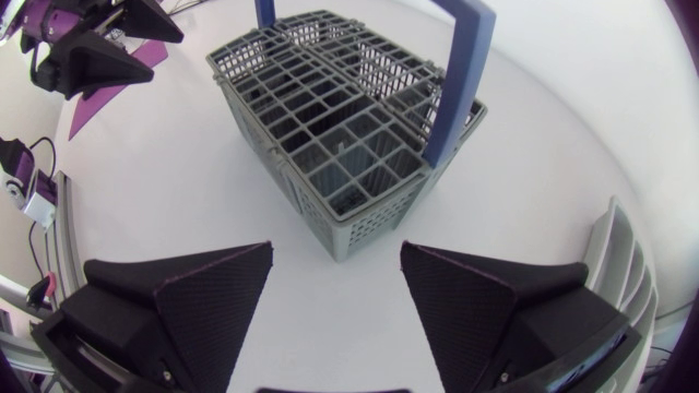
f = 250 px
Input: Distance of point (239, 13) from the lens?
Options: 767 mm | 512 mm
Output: 512 mm
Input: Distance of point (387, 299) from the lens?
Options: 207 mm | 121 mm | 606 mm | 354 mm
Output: 207 mm
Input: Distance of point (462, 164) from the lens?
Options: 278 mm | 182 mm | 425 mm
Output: 278 mm
